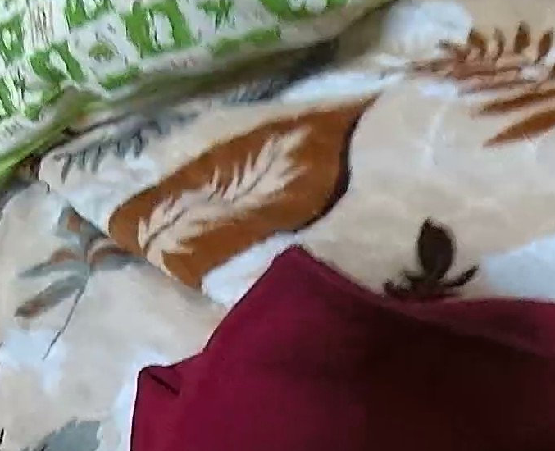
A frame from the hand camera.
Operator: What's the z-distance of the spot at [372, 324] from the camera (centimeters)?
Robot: 14.7 cm
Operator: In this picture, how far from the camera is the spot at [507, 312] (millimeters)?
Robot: 143 mm
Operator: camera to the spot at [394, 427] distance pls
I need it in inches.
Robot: 4.9 in
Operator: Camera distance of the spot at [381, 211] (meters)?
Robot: 0.222 m
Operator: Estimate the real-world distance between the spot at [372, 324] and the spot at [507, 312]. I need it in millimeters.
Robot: 43 mm
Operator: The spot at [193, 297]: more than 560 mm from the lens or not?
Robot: No
